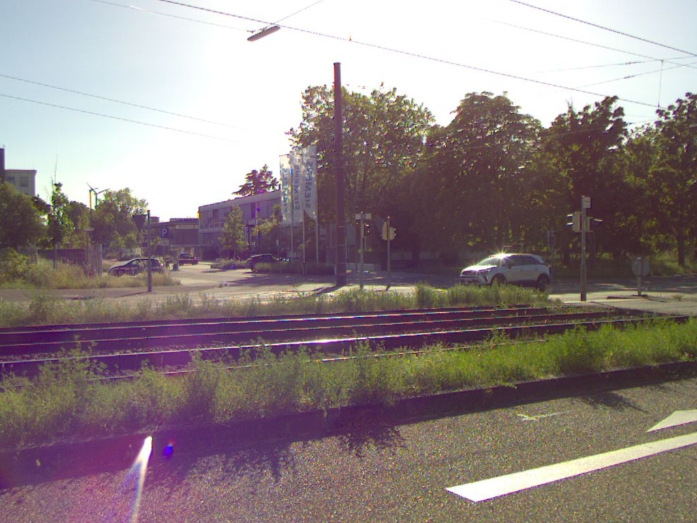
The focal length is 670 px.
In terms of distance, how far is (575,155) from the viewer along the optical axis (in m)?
47.0

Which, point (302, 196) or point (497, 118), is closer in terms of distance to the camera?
point (497, 118)

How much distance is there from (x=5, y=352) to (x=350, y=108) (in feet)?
188

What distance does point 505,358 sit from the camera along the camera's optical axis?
25.2ft

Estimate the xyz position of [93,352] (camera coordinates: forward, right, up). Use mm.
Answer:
(8213, -3263, -1129)

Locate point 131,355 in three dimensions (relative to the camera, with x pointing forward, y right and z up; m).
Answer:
(8.56, -2.87, -1.20)

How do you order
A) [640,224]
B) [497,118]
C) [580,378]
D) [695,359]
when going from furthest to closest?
[640,224], [497,118], [695,359], [580,378]

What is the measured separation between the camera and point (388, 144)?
61846 millimetres

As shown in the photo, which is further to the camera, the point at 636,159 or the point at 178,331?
the point at 636,159

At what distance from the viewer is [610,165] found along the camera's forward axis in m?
53.6

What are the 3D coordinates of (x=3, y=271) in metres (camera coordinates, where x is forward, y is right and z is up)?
(24.99, -13.75, -0.39)

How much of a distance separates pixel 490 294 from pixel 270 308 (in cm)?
762

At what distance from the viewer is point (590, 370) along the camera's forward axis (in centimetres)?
813

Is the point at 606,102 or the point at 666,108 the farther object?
the point at 666,108

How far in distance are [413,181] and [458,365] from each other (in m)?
45.0

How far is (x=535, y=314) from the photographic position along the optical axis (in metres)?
16.7

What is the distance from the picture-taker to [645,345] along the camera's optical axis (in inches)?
352

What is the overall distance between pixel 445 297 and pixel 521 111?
115ft

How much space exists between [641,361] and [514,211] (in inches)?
1579

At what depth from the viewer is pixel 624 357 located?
8805 mm

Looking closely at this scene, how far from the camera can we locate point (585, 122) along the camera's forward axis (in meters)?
48.7

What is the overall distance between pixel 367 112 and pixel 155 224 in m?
33.7

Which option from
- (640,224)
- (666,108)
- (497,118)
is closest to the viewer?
(497,118)
